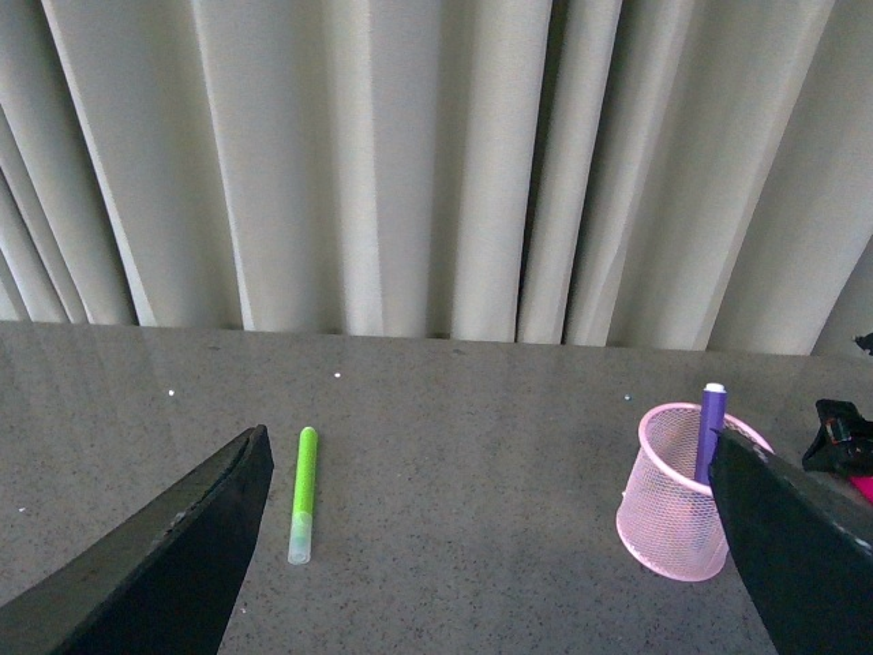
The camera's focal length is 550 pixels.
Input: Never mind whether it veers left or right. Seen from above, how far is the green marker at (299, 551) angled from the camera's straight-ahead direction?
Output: 9 degrees
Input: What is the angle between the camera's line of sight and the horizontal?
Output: 30 degrees
